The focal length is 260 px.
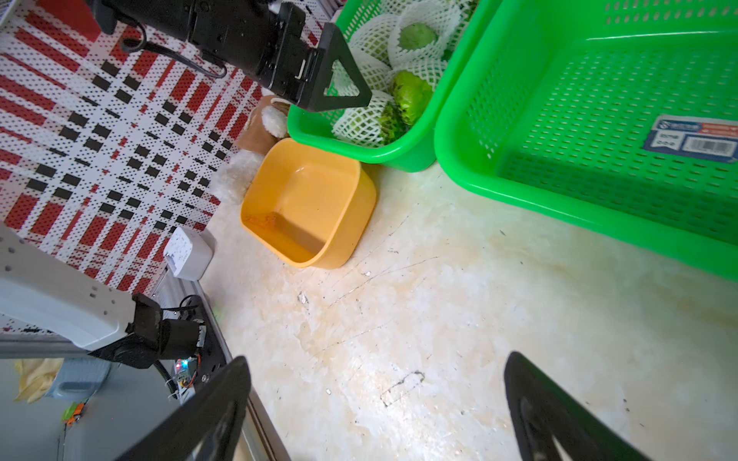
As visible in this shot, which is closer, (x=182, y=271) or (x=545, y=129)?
(x=545, y=129)

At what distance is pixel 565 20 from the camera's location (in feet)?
0.914

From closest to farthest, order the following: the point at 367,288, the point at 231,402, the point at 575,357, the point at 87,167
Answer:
1. the point at 231,402
2. the point at 575,357
3. the point at 367,288
4. the point at 87,167

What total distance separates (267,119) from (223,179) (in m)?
0.121

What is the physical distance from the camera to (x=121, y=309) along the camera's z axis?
370 mm

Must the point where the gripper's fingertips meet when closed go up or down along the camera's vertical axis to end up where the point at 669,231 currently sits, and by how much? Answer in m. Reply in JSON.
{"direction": "up", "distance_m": 0.048}

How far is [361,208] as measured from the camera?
0.345 meters

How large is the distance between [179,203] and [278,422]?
571 mm

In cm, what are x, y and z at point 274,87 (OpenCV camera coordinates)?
(-8.6, -11.4, 22.8)

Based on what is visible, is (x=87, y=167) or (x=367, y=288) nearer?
(x=367, y=288)

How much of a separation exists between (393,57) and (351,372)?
0.384m

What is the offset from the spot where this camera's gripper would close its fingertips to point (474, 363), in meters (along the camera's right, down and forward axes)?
(0.098, 0.072, 0.153)

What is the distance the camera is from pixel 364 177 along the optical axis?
336 millimetres

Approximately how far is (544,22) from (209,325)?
65.0cm

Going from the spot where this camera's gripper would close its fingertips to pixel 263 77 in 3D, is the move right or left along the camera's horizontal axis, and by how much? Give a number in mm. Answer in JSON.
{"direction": "left", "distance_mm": 101}

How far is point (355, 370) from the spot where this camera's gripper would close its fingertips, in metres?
0.242

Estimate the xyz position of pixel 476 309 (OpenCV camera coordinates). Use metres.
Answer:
(0.106, 0.078, 0.263)

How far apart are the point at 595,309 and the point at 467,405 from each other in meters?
0.136

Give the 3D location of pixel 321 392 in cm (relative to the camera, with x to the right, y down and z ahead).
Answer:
(-6.3, 19.4, 32.4)

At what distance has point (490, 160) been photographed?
0.288 metres

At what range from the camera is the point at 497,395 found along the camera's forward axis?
0.757 feet

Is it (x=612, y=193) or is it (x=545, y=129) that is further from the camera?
(x=545, y=129)

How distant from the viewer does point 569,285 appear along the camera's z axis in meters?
0.229

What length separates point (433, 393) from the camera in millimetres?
258

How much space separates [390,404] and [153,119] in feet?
2.314

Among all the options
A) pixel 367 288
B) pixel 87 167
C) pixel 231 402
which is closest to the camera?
pixel 231 402

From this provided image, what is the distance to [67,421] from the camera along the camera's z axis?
2.195ft
